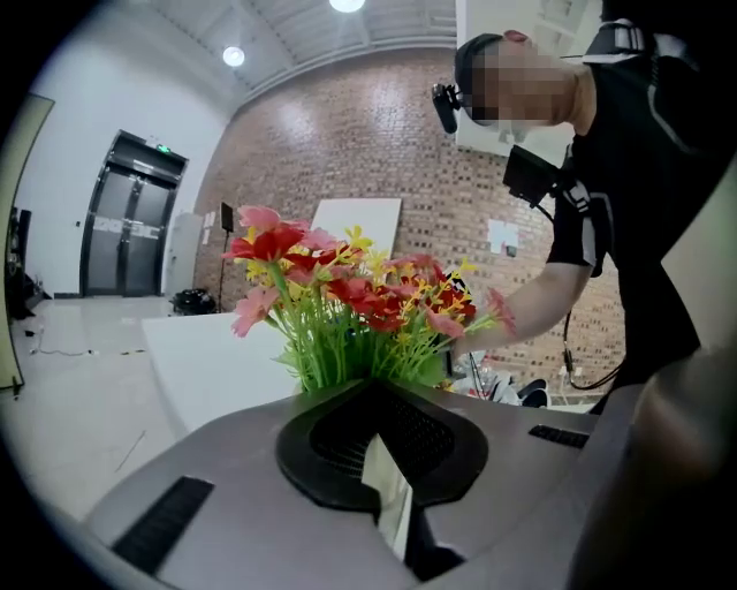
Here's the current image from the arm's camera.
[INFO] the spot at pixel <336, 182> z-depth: 178.6 centimeters
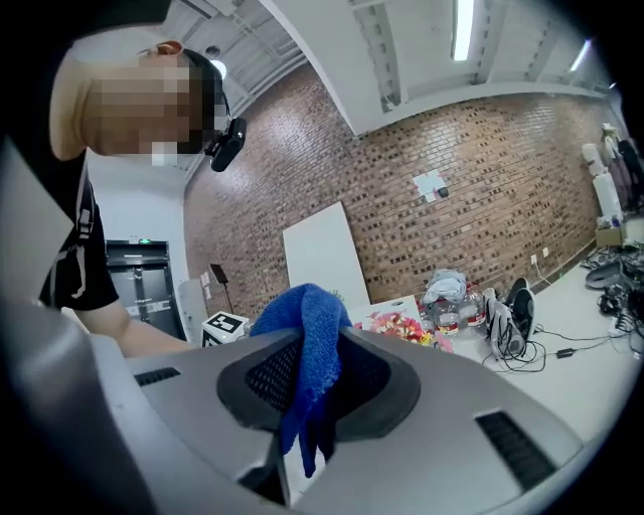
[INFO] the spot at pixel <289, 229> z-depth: 200.3 centimeters
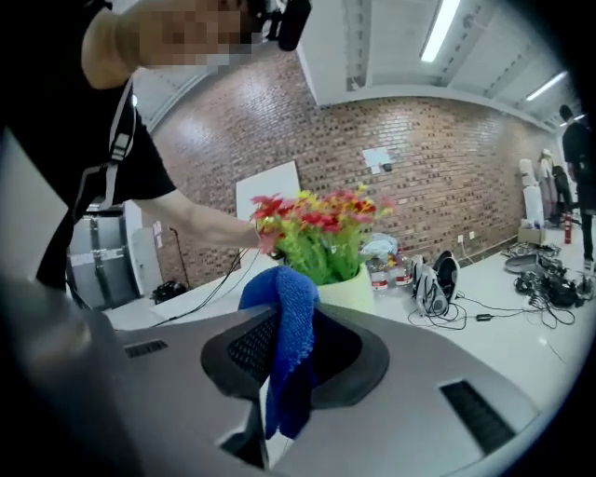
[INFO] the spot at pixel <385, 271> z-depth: 134.2 centimeters
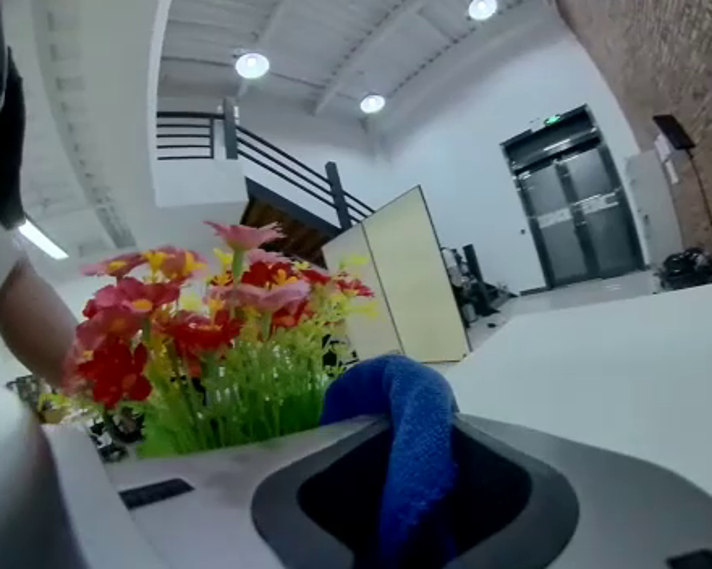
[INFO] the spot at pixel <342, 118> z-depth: 601.9 centimeters
